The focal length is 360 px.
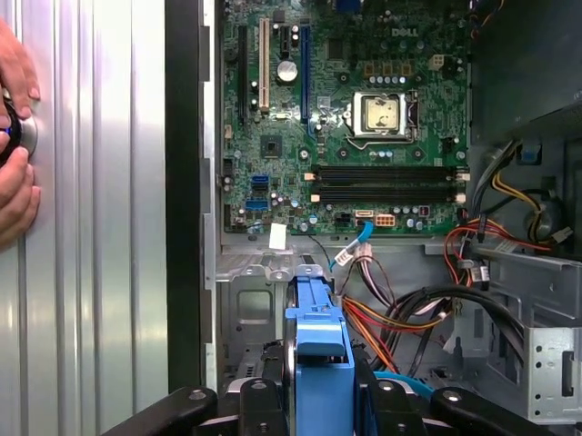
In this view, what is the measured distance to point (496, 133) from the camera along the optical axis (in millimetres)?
327

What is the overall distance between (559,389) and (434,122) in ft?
0.821

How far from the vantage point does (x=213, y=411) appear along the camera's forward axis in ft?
0.337

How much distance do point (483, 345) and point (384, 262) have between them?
0.116 metres

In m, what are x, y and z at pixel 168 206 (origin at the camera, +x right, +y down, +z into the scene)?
(-0.069, -0.009, 0.203)

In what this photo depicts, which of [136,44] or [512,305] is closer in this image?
[512,305]

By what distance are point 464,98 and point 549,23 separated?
106mm

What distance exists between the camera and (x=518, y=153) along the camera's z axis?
373 mm

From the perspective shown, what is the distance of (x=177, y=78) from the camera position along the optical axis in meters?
0.201

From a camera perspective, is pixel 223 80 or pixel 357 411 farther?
pixel 223 80

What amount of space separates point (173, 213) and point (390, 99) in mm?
255

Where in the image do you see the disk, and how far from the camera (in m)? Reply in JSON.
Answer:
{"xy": [318, 331], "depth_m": 0.134}

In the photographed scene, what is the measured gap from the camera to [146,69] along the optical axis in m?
0.374

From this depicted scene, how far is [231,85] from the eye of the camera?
14.07 inches

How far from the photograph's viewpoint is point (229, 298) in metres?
0.377

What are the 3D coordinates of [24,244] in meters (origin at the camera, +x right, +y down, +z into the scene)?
(-0.284, 0.024, 0.378)

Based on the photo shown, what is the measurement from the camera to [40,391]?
0.380m

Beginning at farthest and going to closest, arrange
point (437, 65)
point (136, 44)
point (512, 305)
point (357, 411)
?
point (136, 44) → point (437, 65) → point (512, 305) → point (357, 411)
